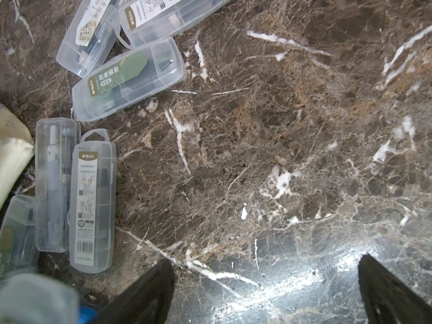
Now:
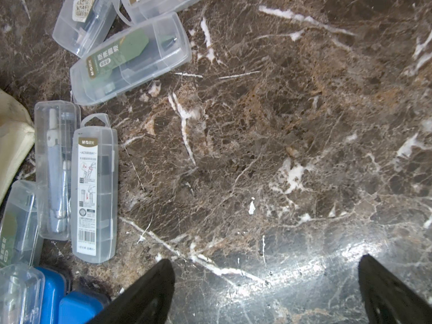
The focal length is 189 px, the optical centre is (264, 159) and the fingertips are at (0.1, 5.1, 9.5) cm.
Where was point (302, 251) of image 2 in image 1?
[291, 252]
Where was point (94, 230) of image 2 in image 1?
[92, 240]
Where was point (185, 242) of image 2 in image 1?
[181, 249]
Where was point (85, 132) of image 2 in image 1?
[86, 146]
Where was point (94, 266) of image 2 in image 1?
[90, 277]
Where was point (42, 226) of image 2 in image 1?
[39, 239]
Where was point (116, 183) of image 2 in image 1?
[114, 194]
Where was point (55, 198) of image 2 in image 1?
[54, 211]
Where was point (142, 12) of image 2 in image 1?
[141, 37]
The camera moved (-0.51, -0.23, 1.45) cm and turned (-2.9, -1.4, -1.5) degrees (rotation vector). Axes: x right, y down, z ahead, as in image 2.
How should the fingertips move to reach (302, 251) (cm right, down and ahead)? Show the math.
Same point in image 1: (291, 252)
Lens distortion: small
Without the rotation = (291, 252) rotated by (2.9, 1.4, 1.5) degrees = (293, 241)
Parallax in y = 241 − 251 = -10 px
Pixels from centre = 241 − 159 = 82 px
Depth = (focal length × move down − pixels from centre × move ahead) / parallax = (189 × (-0.23) − 82 × 1.45) / (-10) = (-43.47 − 118.9) / (-10) = -162.37 / (-10) = 16.2 cm
Right of the camera ≈ 3.2 cm
Down from the camera ≈ 7.3 cm
From the fingertips = (right, down, depth) − fingertips = (3.2, 7.3, 16.2) − (0.1, 5.1, 9.5) = (3.1, 2.2, 6.7) cm
Between the fingers? no
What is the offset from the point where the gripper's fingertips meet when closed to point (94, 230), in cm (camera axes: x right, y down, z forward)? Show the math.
Same point in image 1: (92, 240)
Lens distortion: small
Without the rotation = (92, 240) rotated by (2.9, 1.4, 1.5) degrees = (102, 223)
Parallax in x = 102 − 94 = 8 px, too small to triangulate
Estimated depth ≈ 18.9 cm
Right of the camera ≈ -17.0 cm
Down from the camera ≈ 6.6 cm
From the fingertips = (right, down, depth) − fingertips = (-17.0, 6.6, 18.9) − (0.1, 5.1, 9.5) = (-17.1, 1.5, 9.4) cm
Between the fingers? no
